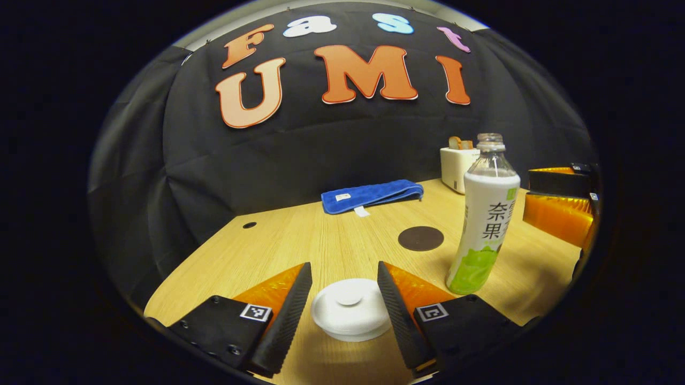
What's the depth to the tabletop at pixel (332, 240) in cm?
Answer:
40.7 cm
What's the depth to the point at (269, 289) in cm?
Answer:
9.7 cm
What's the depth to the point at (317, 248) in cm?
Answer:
37.4 cm
